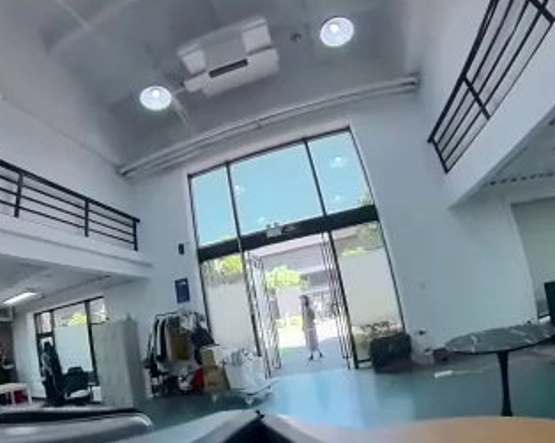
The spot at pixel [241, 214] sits 482 centimetres from the camera.
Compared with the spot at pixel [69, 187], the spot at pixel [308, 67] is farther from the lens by 120 centimetres.
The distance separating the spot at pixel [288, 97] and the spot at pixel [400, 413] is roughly 493 centimetres.
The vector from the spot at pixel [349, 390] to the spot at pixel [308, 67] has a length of 531 centimetres.
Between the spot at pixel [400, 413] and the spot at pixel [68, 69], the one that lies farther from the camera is the spot at pixel [68, 69].
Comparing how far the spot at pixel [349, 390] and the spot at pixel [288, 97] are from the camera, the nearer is the spot at pixel [349, 390].
